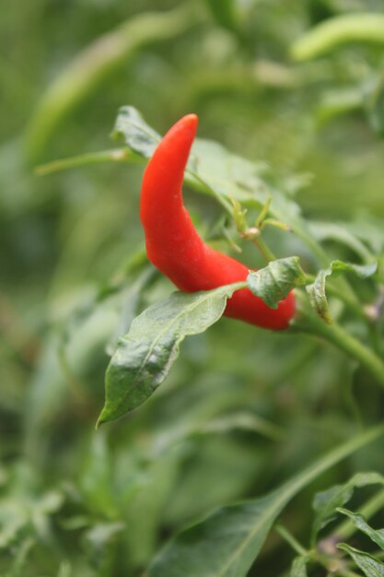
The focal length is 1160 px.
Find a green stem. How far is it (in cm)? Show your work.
Pixel: (89, 160)
Endpoints: (35, 169), (143, 157)
Apparent span = sqrt((143 - 35)^2 + (169 - 157)^2) = 109 px
Actual span: about 2.6 cm
Distance = focal length * actual span / apparent span = 1160 * 2.6 / 109 = 27.7 cm
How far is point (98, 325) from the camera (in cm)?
39.4
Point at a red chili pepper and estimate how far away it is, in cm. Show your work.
Pixel: (186, 240)
Endpoints: (149, 160), (261, 326)
Apparent span = sqrt((261 - 149)^2 + (326 - 160)^2) = 200 px
Actual span: about 4.1 cm
Distance = focal length * actual span / apparent span = 1160 * 4.1 / 200 = 23.8 cm
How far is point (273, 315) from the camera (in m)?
0.26
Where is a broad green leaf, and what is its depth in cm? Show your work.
Pixel: (157, 346)
Endpoints: (98, 421), (228, 285)
Apparent span = sqrt((228 - 98)^2 + (421 - 285)^2) = 188 px
Actual span: about 3.8 cm
Distance = focal length * actual span / apparent span = 1160 * 3.8 / 188 = 23.4 cm
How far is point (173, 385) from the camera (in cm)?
39.0
